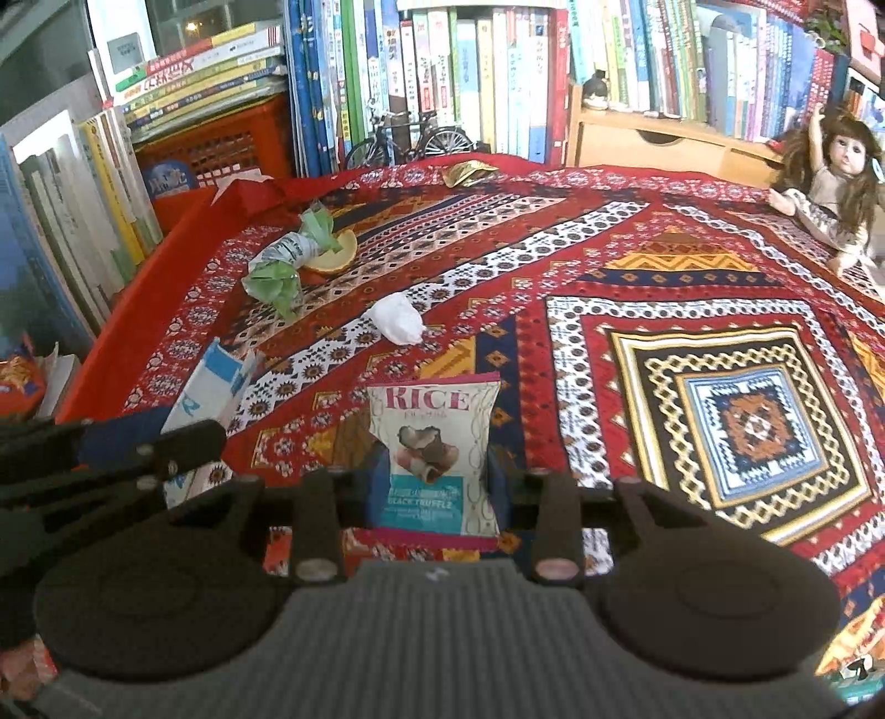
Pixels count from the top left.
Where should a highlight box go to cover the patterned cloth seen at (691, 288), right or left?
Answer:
right
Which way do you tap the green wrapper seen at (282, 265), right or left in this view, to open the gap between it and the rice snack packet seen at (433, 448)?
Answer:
left
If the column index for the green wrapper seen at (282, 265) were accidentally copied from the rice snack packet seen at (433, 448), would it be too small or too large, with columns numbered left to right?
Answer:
too large
